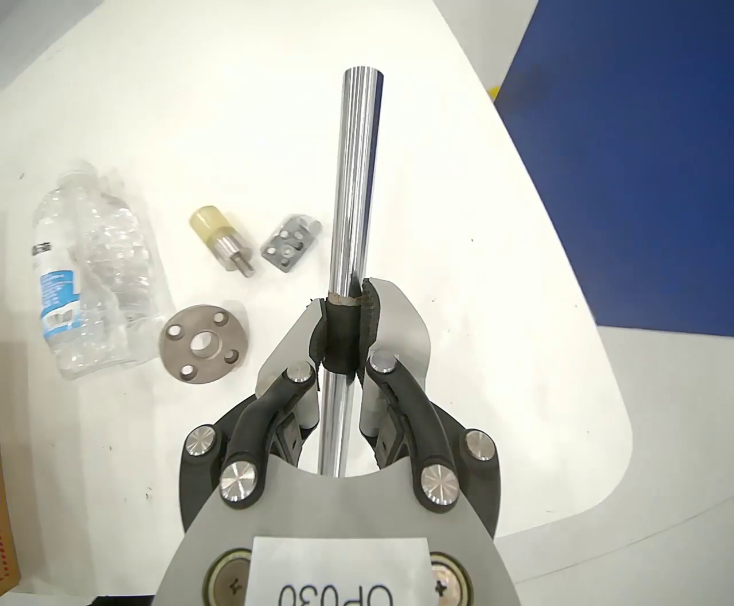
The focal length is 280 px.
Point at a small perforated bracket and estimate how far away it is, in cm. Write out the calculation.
Pixel: (291, 244)
Endpoints: (271, 263), (311, 217)
Size in pixels = √((311 - 271)² + (263 - 217)²) = 61 px
True size ≈ 4.7 cm
Distance from the camera = focal length × true size / size in pixels = 280 × 4.7 / 61 = 21.6 cm
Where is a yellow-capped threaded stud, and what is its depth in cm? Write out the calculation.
Pixel: (220, 237)
Endpoints: (197, 209), (251, 275)
Size in pixels = √((251 - 197)² + (275 - 209)²) = 85 px
True size ≈ 6.4 cm
Distance from the camera = focal length × true size / size in pixels = 280 × 6.4 / 85 = 21.1 cm
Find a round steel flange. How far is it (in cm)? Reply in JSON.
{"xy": [204, 343], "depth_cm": 20.0}
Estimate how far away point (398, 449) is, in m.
0.069
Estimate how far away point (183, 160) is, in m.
0.234
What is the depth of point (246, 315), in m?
0.218
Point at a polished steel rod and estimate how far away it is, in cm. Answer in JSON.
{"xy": [359, 171], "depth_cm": 10.2}
